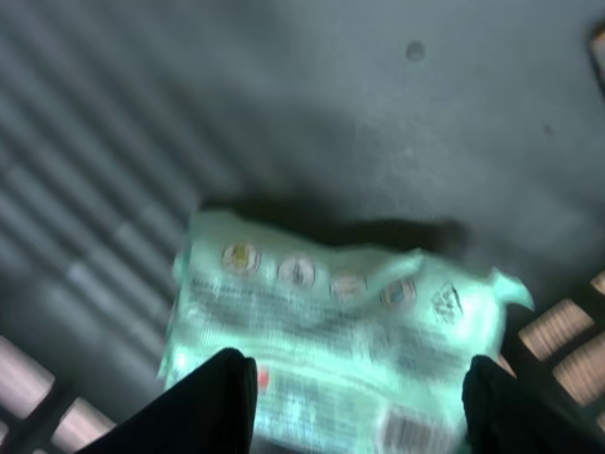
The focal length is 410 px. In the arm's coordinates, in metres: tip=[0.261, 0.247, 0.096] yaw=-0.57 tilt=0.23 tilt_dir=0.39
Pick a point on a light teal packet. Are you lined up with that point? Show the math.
Light teal packet: at (362, 323)
Going straight down, the gripper lands at: (337, 297)
Error right in the image ≈ 0.008 m
Error up in the image ≈ -0.008 m
Image right, in the arm's axes = (cos(yaw), sin(yaw)) = (cos(-0.57), sin(-0.57)) = (0.842, -0.540)
Image up, in the arm's axes = (-sin(yaw), cos(yaw)) = (0.540, 0.842)
Move = error right × image right + error up × image up = 0.008 × (0.842, -0.540) + (-0.008) × (0.540, 0.842) = (0.002, -0.011) m
New position = tip + move = (0.261, 0.247) + (0.002, -0.011) = (0.263, 0.236) m
Length of the move = √(0.002² + (-0.011)²) = 0.011 m
Lined up (within 0.02 m)? 0.011 < 0.02, so yes
